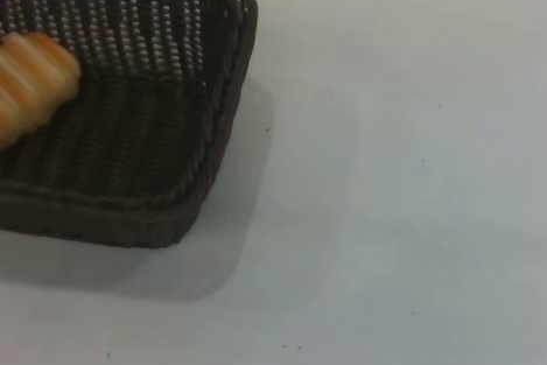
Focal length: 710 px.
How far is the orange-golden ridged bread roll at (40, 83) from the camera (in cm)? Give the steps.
Real size ≈ 6.6 cm
Edge pixels: (40, 33), (40, 124)
Size in the image = 124 - 33 = 91 px
Distance = focal length · real size / size in the image = 710 · 6.6 / 91 = 51.5 cm
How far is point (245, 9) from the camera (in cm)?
46.4
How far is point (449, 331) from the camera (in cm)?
46.8
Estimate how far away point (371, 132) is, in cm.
55.0
